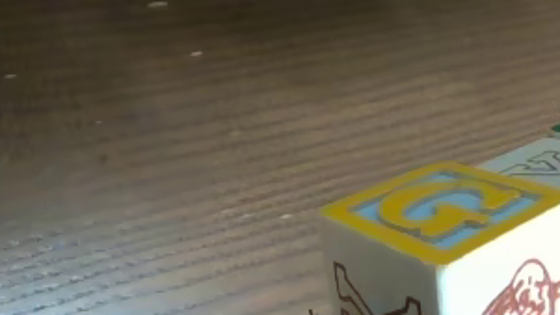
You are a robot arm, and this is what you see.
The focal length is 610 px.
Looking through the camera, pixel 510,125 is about 24 cm away.
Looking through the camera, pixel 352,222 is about 9 cm away.
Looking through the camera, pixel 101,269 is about 17 cm away.
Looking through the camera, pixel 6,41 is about 16 cm away.
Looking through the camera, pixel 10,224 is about 16 cm away.
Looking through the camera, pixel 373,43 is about 21 cm away.
